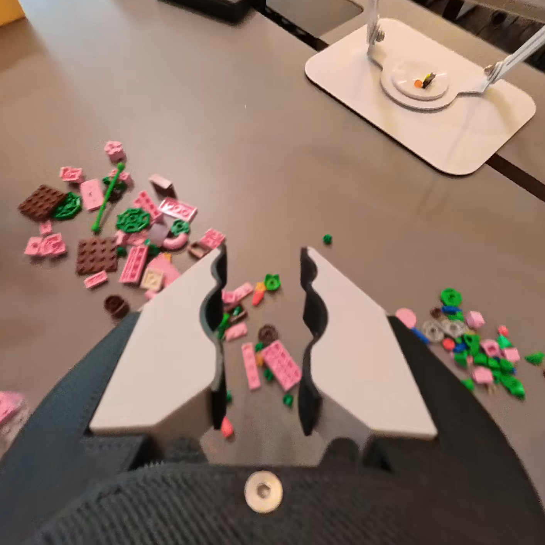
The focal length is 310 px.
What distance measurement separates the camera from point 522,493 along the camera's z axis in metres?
0.054

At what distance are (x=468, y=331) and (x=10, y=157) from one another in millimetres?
437

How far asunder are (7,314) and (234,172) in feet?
0.732

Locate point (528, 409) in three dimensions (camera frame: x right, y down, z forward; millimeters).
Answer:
(184, 98, 227)

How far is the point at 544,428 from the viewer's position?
0.222 metres

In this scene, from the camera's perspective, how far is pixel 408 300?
10.13 inches

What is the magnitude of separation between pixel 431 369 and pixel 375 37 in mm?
409

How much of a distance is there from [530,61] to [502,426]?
2051 millimetres

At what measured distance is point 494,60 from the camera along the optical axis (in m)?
0.389

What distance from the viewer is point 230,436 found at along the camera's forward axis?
210 mm

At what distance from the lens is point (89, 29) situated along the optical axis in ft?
1.260

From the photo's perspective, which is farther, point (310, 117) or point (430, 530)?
point (310, 117)

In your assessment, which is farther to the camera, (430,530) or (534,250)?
(534,250)

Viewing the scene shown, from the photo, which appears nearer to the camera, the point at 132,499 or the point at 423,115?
the point at 132,499

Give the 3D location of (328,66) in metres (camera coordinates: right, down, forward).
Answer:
(0.065, -0.241, 0.368)

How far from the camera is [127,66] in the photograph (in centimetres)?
35.9

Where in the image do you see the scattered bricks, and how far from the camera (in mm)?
(119, 227), 260 mm

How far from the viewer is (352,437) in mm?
66

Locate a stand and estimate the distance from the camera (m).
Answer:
(456, 139), 0.328 m
